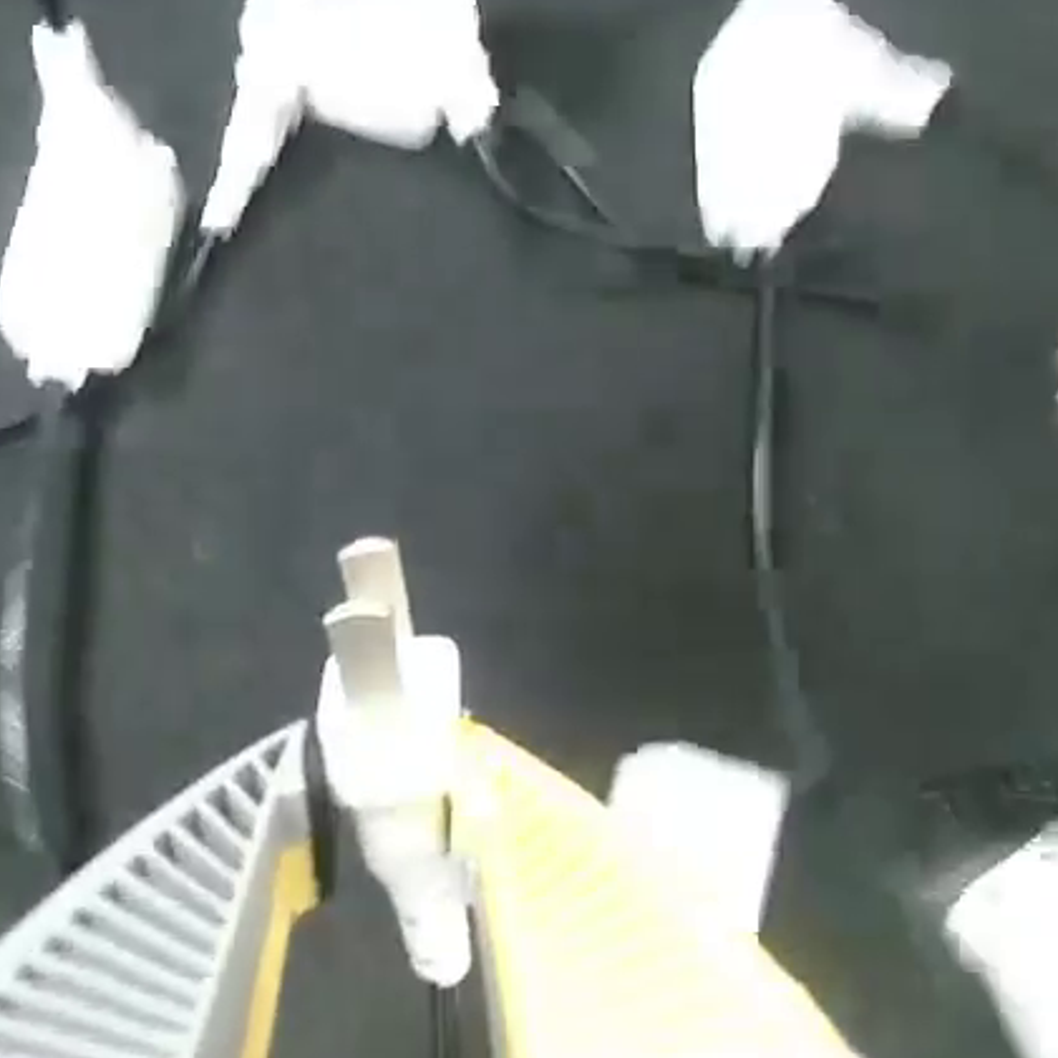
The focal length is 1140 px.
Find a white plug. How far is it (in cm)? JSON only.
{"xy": [102, 202], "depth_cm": 25.0}
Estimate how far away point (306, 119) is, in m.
0.281
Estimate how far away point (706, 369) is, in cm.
27.7
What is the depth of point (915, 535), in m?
0.273
